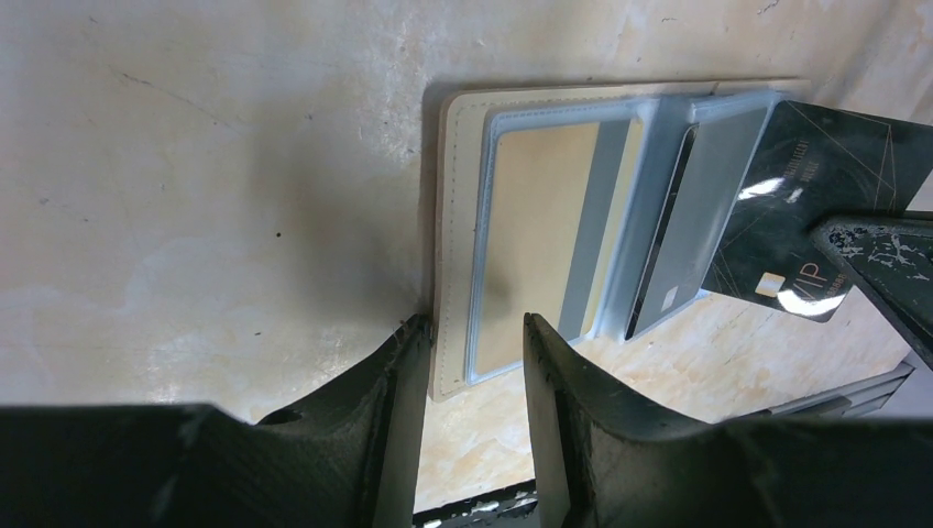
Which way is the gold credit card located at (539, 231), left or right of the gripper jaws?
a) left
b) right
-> b
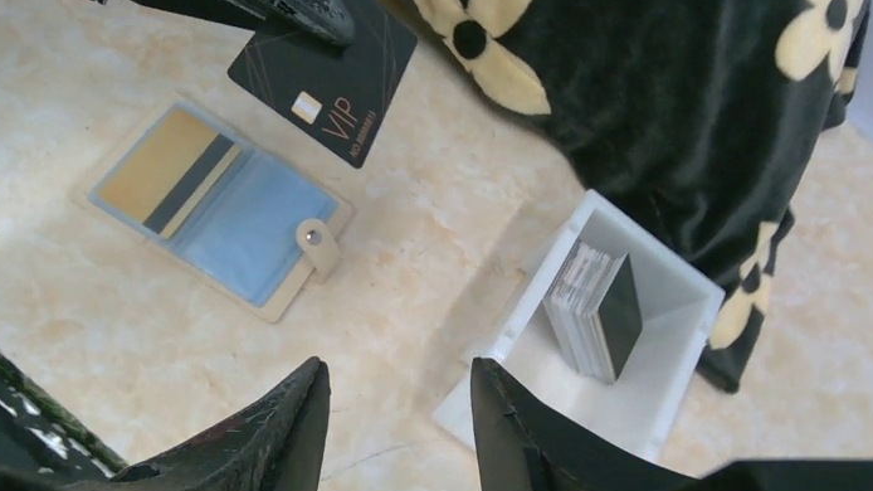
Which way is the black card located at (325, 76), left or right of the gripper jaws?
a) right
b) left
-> b
